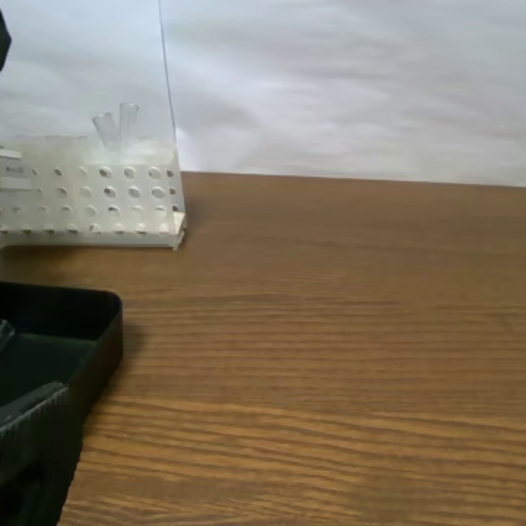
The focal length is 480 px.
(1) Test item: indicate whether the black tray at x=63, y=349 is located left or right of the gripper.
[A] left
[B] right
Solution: [A] left
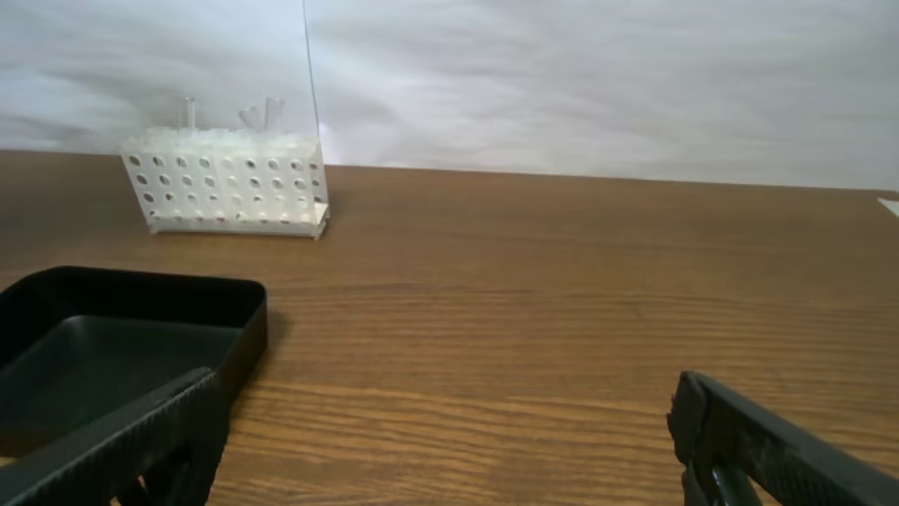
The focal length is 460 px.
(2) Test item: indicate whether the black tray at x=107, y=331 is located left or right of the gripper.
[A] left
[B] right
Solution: [A] left
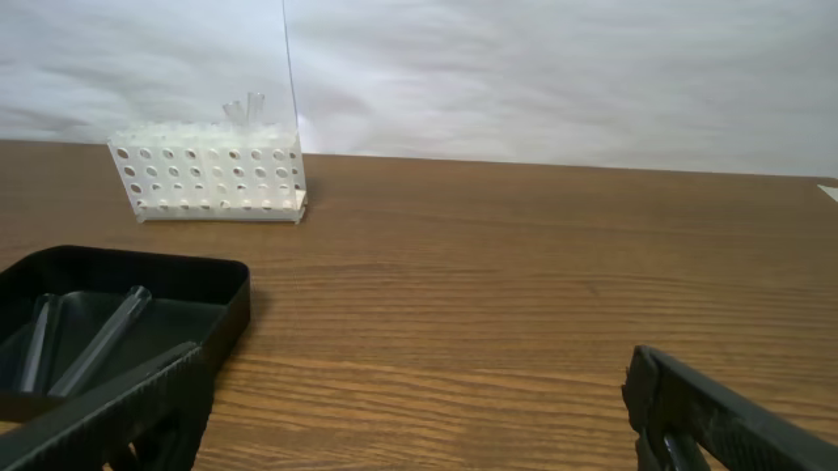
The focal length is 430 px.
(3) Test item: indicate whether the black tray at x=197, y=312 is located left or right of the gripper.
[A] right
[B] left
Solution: [B] left
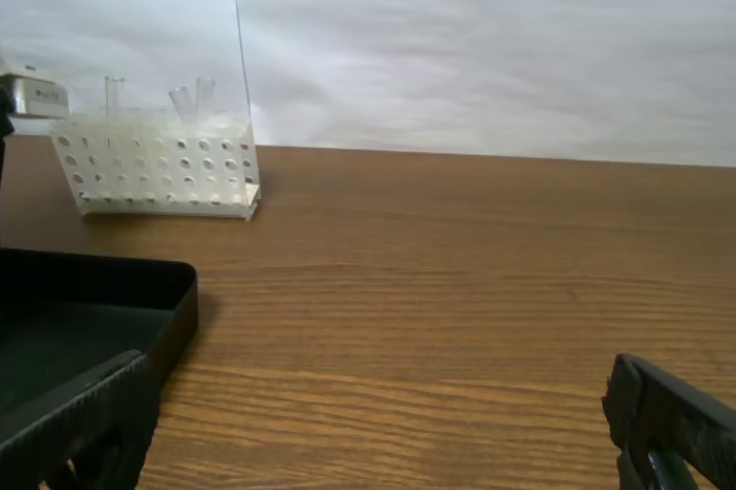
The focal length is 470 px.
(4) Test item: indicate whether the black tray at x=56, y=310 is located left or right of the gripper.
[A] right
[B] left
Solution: [B] left
